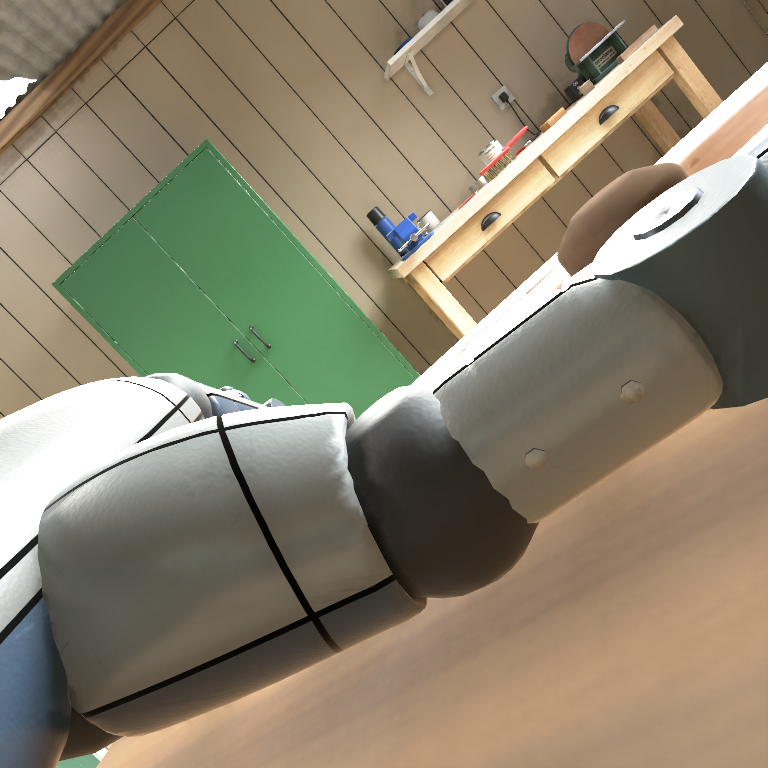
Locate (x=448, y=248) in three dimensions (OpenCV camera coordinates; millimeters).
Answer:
(269, -565, 2965)

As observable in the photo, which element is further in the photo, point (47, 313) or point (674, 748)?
point (47, 313)

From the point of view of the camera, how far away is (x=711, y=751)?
66 mm

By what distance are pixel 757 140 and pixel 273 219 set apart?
8.430ft

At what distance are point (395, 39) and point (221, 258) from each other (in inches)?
54.12

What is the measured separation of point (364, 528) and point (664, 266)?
0.115 feet

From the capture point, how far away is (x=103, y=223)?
134.58 inches

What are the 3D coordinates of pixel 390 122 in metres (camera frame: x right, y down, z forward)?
(0.031, -1.260, 3.429)

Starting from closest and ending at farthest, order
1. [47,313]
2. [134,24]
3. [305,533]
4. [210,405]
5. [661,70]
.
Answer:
1. [305,533]
2. [210,405]
3. [661,70]
4. [134,24]
5. [47,313]

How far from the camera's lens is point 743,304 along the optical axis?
2.34 inches

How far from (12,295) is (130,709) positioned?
3836 millimetres

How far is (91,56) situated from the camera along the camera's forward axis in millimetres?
3221

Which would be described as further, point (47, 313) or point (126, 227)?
point (47, 313)

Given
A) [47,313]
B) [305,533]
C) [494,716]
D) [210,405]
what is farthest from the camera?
[47,313]

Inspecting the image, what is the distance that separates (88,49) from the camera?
3.216 meters

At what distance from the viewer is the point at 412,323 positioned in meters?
3.572

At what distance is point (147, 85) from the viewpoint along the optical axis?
3.342 meters

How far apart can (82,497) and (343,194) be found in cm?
352.0

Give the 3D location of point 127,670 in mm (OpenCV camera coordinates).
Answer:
(-25, 27, 68)

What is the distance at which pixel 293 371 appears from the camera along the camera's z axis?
122.60 inches

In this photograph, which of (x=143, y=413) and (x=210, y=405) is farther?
(x=210, y=405)

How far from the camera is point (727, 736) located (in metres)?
0.066

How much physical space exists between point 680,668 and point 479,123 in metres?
3.642
